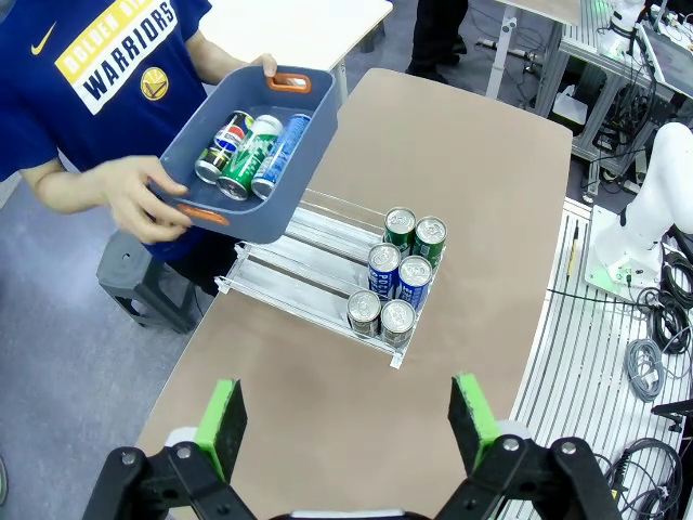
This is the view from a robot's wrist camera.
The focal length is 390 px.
Question: Find the distance between pixel 369,165 and the dispenser at 308,271. Use centimeters. Roughly is fine. Say it as you would aloud.
Answer: twenty-nine centimetres

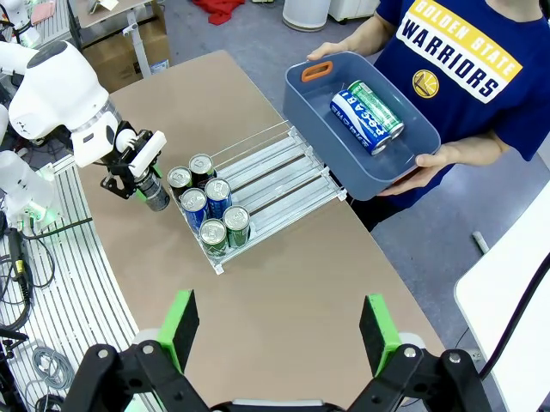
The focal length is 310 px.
Question: Find the distance between the green can at 379,105 and pixel 474,220. Use centimeters. Roughly is fine. Say it as you would aloud.
Answer: one hundred seventy-eight centimetres

